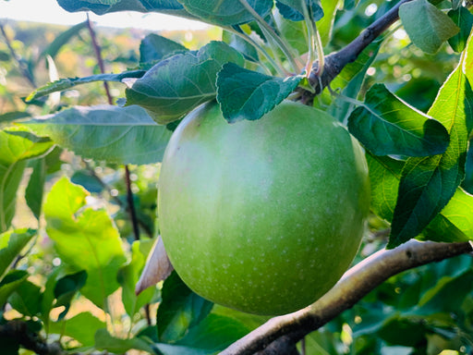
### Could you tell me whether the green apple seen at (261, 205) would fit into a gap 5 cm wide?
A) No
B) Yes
A

